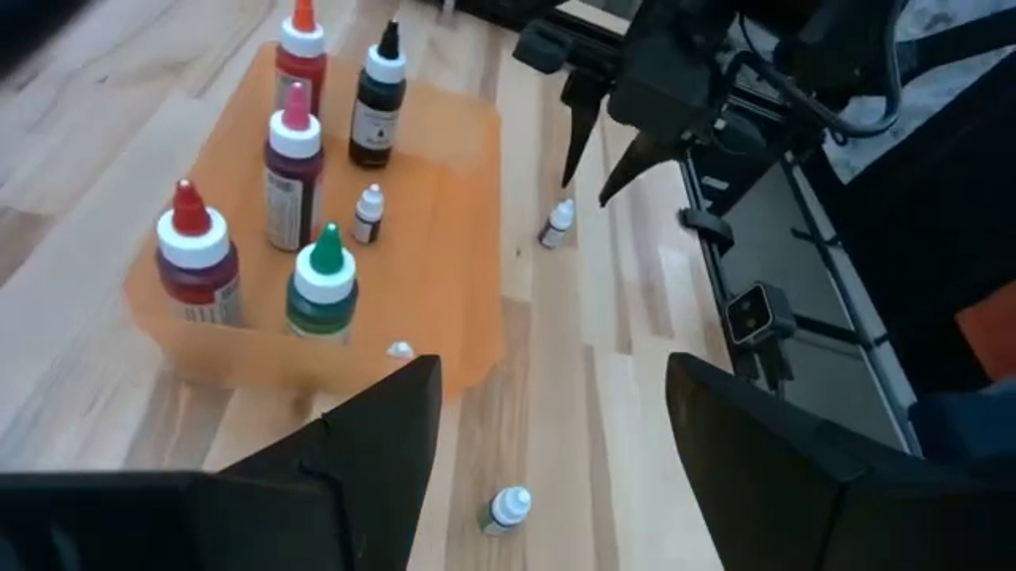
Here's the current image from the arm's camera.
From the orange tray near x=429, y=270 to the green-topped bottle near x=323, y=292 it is 15.4 cm.
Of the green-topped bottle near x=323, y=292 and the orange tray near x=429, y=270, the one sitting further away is the orange tray.
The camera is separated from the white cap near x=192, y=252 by 22.6 cm.
